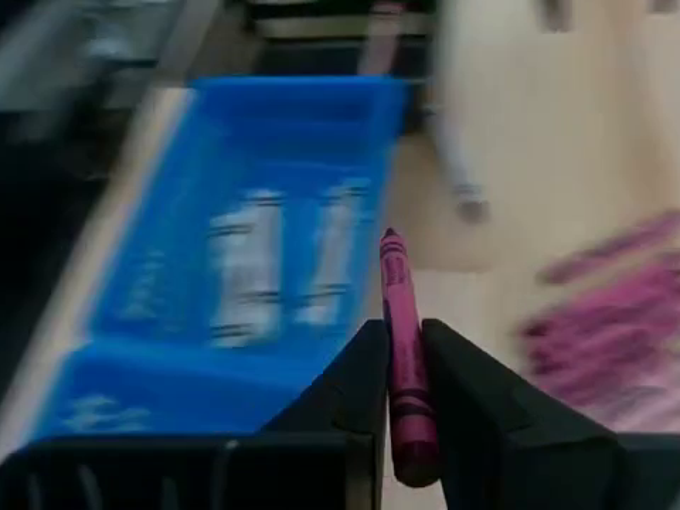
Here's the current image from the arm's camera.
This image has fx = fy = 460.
Can you see whether the surface at x=160, y=180 or the surface at x=105, y=176 is farther from the camera?
Answer: the surface at x=105, y=176
Which one's further back, the surface at x=88, y=152 or the surface at x=595, y=235?
Answer: the surface at x=88, y=152
So how far away from us is the surface at x=82, y=289 in this picture?
Answer: 274 millimeters
